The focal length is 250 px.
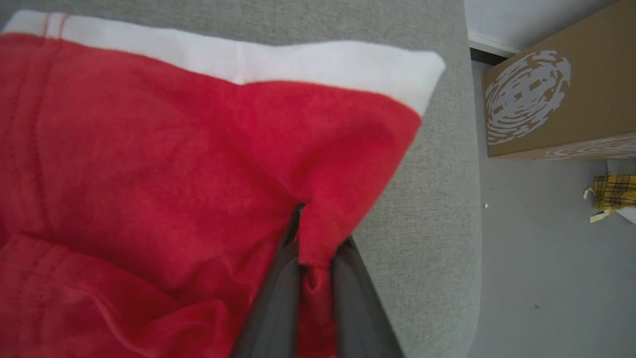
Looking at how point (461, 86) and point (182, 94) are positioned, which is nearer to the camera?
point (182, 94)

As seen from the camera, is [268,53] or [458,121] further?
[458,121]

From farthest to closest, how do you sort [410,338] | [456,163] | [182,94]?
[456,163] → [410,338] → [182,94]

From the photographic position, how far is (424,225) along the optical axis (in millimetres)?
186

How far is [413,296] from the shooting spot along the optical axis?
6.97 inches

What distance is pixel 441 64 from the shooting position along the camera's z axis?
20.3 cm

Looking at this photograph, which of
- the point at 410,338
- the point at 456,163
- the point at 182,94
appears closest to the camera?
the point at 182,94

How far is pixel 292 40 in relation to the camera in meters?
0.165

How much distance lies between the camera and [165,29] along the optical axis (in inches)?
5.62

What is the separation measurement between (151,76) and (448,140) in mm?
213

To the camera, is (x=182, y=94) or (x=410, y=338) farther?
(x=410, y=338)

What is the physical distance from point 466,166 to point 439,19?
0.136m

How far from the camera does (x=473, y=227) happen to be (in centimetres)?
20.3

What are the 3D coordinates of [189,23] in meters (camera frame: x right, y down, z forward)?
(-0.080, -0.107, 0.147)

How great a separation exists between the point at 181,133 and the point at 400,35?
182mm

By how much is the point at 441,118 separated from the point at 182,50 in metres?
0.194

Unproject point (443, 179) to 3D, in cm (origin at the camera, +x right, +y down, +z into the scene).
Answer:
(10.1, -1.4, 19.7)

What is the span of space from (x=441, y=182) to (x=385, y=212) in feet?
0.195

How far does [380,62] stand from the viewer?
18.1 cm

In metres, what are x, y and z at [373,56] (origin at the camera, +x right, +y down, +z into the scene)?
(0.041, -0.105, 0.182)

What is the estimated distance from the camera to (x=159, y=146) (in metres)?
0.123

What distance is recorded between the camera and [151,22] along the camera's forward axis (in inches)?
5.55

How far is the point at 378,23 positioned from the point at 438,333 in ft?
0.802
